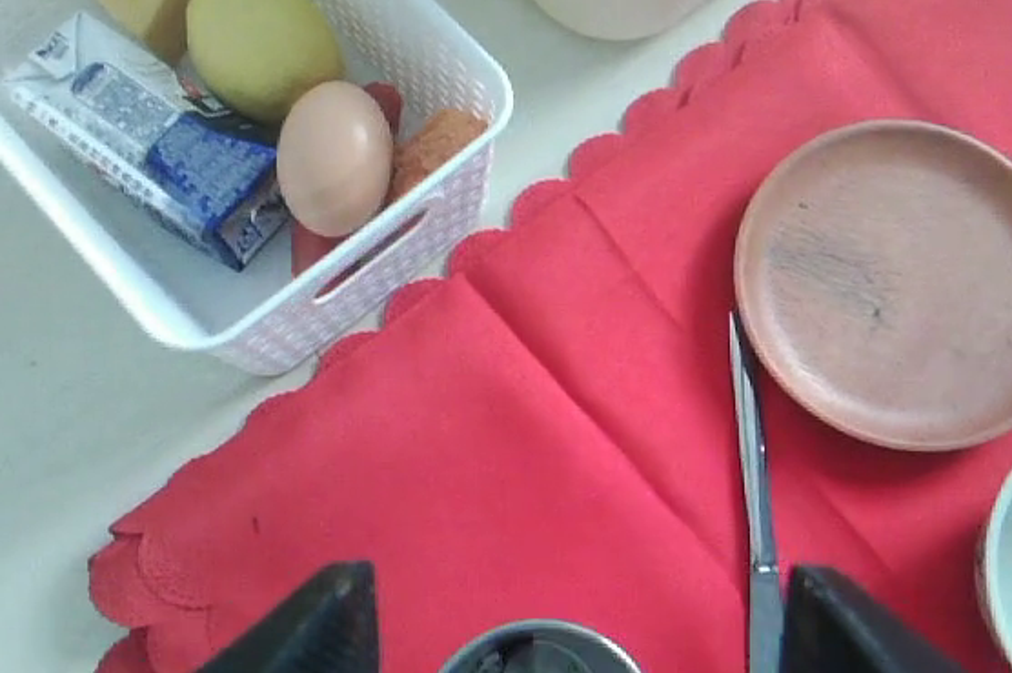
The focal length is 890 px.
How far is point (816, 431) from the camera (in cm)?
37.8
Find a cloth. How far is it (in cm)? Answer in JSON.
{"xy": [519, 446], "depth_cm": 36.6}
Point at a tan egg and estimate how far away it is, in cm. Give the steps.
Pixel: (333, 164)
Opposite edges: (334, 82), (334, 235)
Apparent span = 235 - 82 = 153 px
Actual span ≈ 5.5 cm
Depth = focal length * actual span / apparent span = 890 * 5.5 / 153 = 32.0 cm
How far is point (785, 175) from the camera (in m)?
0.389
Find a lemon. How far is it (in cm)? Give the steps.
Pixel: (264, 48)
Opposite edges: (192, 58), (341, 58)
Apparent span = 341 - 192 = 149 px
Actual span ≈ 5.7 cm
Depth = focal length * actual span / apparent span = 890 * 5.7 / 149 = 34.0 cm
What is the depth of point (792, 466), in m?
0.374
